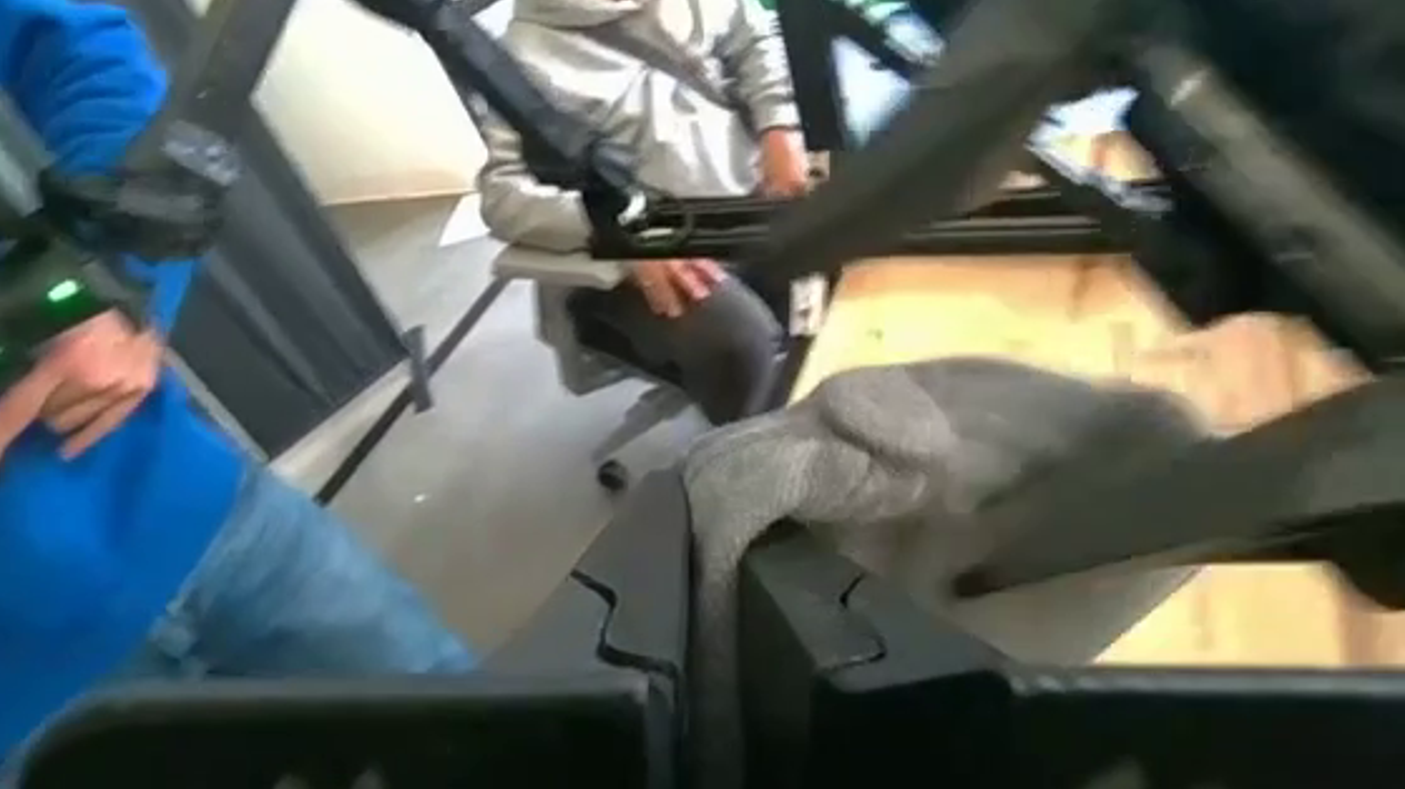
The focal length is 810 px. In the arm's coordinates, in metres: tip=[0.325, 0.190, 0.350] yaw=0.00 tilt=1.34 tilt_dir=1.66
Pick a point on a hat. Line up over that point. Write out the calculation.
Hat: pixel (813, 476)
Going straight down, the gripper lands: below the image
Gap right in the image ≈ 0.015 m
Gap up in the image ≈ -0.008 m, ignoring height (the point only appears above the landing spot because of the viewpoint)
Image right, in the arm's axes = (cos(yaw), sin(yaw)) = (cos(0.00), sin(0.00)) = (1.000, 0.000)
Image up, in the arm's axes = (-sin(yaw), cos(yaw)) = (0.000, 1.000)
Move = gap right × image right + gap up × image up = 0.015 × (1.000, 0.000) + (-0.008) × (0.000, 1.000) = (0.015, -0.008) m
Goal = tip + move = (0.325, 0.190) + (0.015, -0.008) = (0.340, 0.182) m
Length of the move = √(0.015² + (-0.008)²) = 0.017 m
Lined up already (within 0.02 m)? 0.017 < 0.02, so yes
